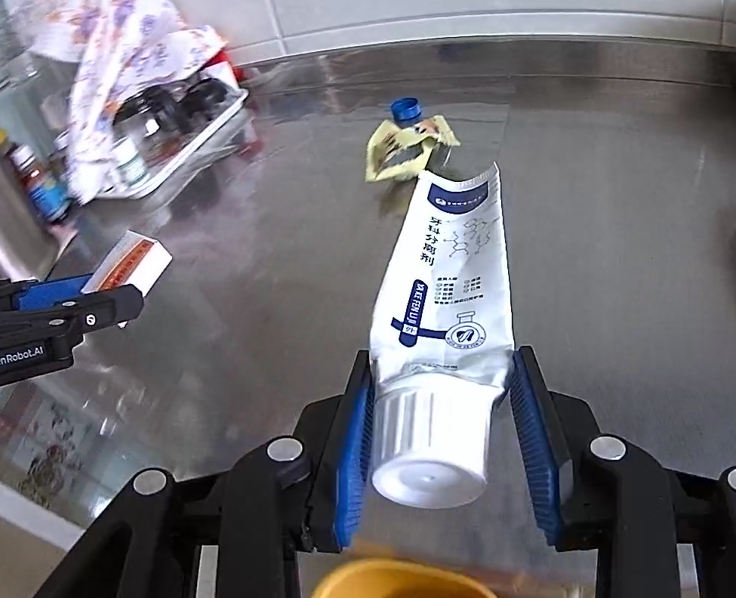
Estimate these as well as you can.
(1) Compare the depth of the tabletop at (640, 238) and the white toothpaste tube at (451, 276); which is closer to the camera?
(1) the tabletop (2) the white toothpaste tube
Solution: (2) the white toothpaste tube
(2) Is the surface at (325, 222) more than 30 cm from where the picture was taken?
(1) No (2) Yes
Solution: (2) Yes
